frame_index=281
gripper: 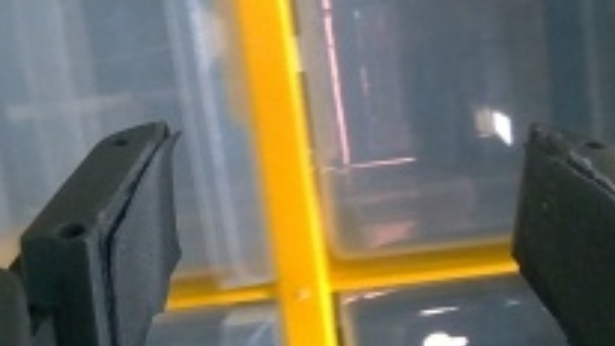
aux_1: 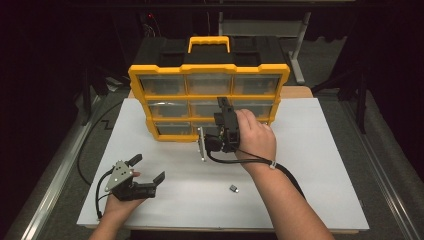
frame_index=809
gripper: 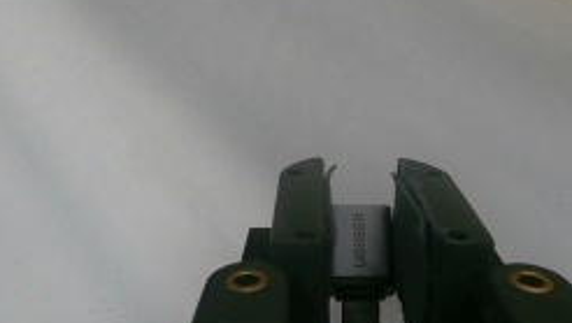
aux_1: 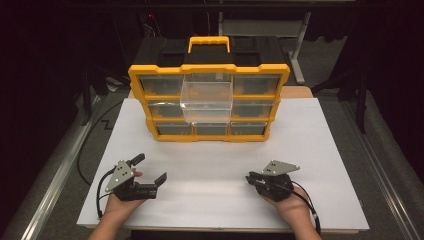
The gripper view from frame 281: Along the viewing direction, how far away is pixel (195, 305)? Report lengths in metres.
0.157 m.
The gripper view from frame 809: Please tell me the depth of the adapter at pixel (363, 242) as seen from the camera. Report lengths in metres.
0.090 m.
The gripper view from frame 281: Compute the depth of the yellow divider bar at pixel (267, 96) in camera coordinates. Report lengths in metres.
0.146 m.
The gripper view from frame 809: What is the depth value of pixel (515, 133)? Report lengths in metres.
0.152 m.
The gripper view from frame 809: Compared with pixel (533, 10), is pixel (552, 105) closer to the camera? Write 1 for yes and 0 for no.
1
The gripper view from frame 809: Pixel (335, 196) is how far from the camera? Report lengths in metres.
0.139 m.
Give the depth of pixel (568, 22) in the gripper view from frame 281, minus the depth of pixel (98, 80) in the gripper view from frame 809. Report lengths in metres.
-0.024 m.
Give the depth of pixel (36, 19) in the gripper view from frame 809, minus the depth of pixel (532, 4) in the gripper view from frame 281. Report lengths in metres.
0.045 m.
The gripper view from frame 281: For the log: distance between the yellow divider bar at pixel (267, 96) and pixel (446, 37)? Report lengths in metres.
0.046 m.
